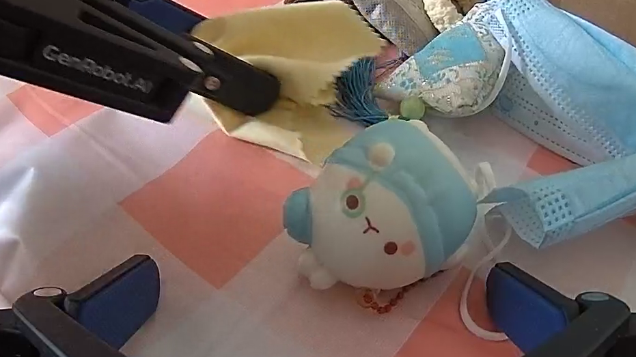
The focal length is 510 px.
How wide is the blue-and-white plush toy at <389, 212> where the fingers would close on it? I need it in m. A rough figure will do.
approximately 0.05 metres
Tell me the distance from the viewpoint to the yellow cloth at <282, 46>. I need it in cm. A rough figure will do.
approximately 19 centimetres
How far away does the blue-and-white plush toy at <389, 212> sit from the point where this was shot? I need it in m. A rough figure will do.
approximately 0.12 metres
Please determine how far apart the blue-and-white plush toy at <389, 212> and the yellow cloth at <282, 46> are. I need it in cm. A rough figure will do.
approximately 9 centimetres
